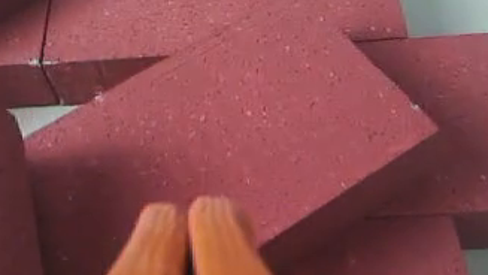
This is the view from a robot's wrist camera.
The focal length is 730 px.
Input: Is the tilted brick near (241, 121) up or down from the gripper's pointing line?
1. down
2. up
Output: 1
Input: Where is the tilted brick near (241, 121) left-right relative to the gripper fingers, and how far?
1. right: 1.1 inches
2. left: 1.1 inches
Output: 1
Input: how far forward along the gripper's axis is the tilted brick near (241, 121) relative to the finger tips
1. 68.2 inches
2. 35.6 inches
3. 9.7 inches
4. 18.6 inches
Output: 3
